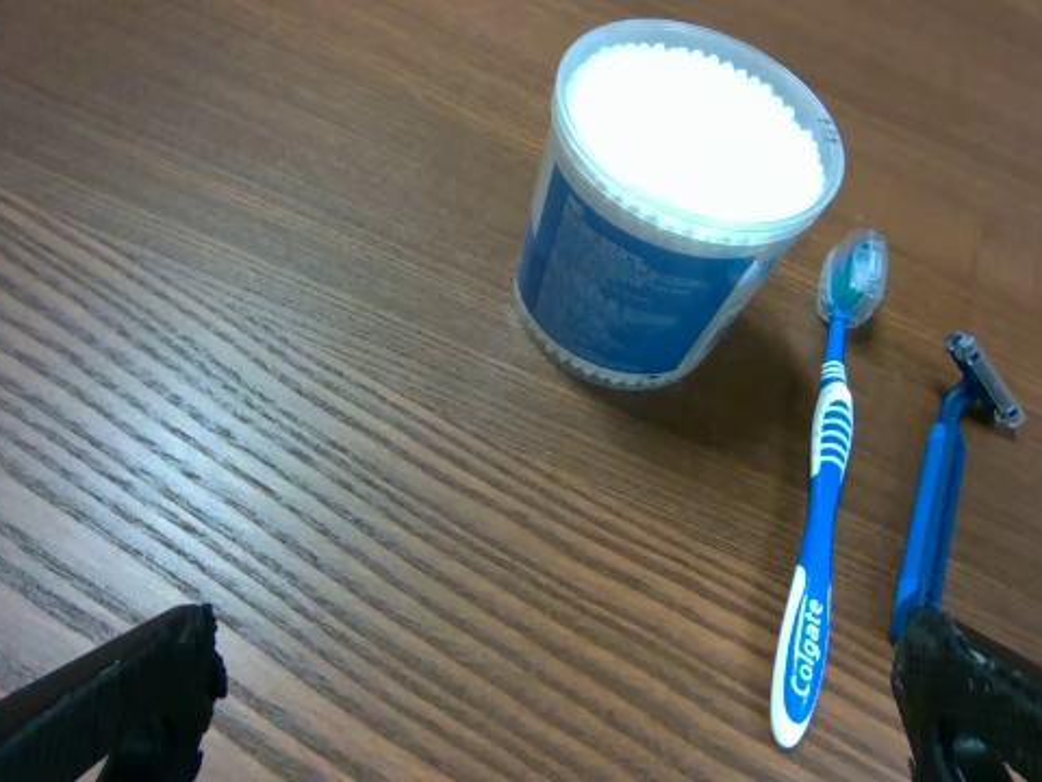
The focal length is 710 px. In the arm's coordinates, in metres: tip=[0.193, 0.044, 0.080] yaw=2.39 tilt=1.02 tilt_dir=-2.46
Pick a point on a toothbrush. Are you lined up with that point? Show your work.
Toothbrush: pixel (856, 261)
Going straight down, the gripper lands at: (472, 723)
Offset right in the image ≈ 0.131 m
Offset up in the image ≈ 0.160 m
Image right, in the arm's axes = (cos(yaw), sin(yaw)) = (cos(2.39), sin(2.39)) = (-0.731, 0.683)
Image up, in the arm's axes = (-sin(yaw), cos(yaw)) = (-0.683, -0.731)
Move = offset right × image right + offset up × image up = 0.131 × (-0.731, 0.683) + 0.160 × (-0.683, -0.731) = (-0.205, -0.027) m
Target = tip + move = (0.193, 0.044) + (-0.205, -0.027) = (-0.012, 0.017) m
Distance to move = √((-0.205)² + (-0.027)²) = 0.207 m
Lined up (within 0.02 m)? 0.207 ≥ 0.02, so no
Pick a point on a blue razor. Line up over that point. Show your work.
Blue razor: pixel (982, 389)
Going straight down, the gripper lands at: (472, 723)
Offset right in the image ≈ 0.177 m
Offset up in the image ≈ 0.116 m
Image right, in the arm's axes = (cos(yaw), sin(yaw)) = (cos(2.39), sin(2.39)) = (-0.731, 0.683)
Image up, in the arm's axes = (-sin(yaw), cos(yaw)) = (-0.683, -0.731)
Move = offset right × image right + offset up × image up = 0.177 × (-0.731, 0.683) + 0.116 × (-0.683, -0.731) = (-0.209, 0.036) m
Target = tip + move = (0.193, 0.044) + (-0.209, 0.036) = (-0.016, 0.080) m
Distance to move = √((-0.209)² + 0.036²) = 0.212 m
Lined up already (within 0.02 m)? 0.212 ≥ 0.02, so no
